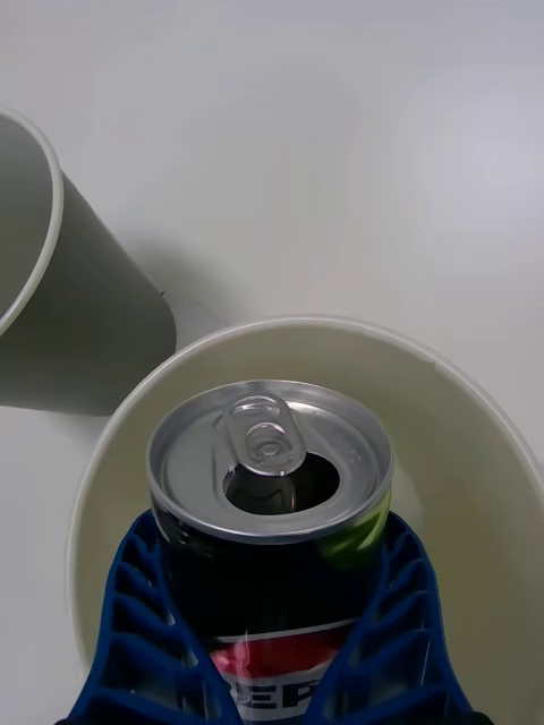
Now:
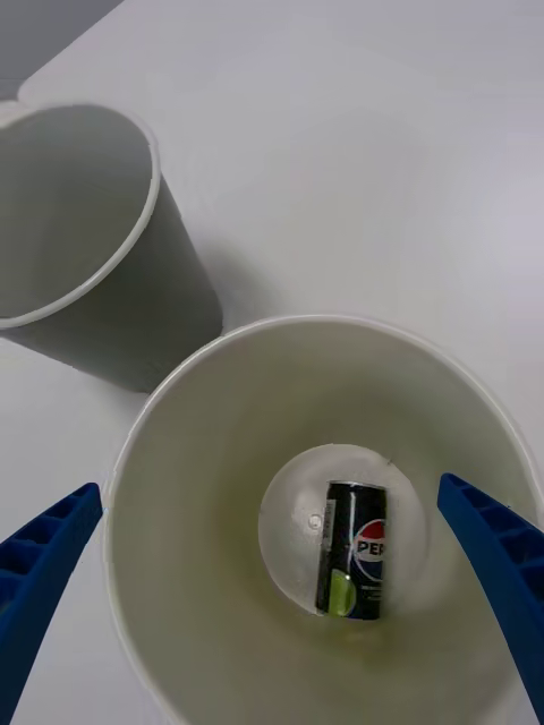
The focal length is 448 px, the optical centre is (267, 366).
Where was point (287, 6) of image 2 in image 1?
out of view
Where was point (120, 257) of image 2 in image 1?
[34, 287]
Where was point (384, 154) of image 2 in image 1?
[312, 115]
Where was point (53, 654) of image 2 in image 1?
[63, 707]
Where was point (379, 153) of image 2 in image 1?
[306, 114]
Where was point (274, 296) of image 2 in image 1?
[224, 287]
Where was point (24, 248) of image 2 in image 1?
out of view
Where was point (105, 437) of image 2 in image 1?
[74, 469]
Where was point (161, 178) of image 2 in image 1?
[64, 186]
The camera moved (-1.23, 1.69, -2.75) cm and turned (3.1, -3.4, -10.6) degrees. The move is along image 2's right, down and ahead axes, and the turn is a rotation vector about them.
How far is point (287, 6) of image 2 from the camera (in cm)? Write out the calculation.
Match in image 1: out of view, so can't triangulate
Estimated depth ≈ 69.3 cm
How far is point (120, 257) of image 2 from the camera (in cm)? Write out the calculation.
Match in image 1: (34, 287)
Lens distortion: small
Corrected for the turn = (34, 287) rotated by (-3.1, 3.4, 10.6) degrees = (84, 276)
Shift in x = 84 − 120 = -36 px
Pixels from centre = 84 − 267 = -183 px
Depth = (focal length × move right − pixels from centre × move ahead) ÷ shift = (448 × (-1.23) − (-183) × (-2.75)) ÷ (-36) = (-551.04 − 503.25) ÷ (-36) = -1054.29 ÷ (-36) = 29.3 cm
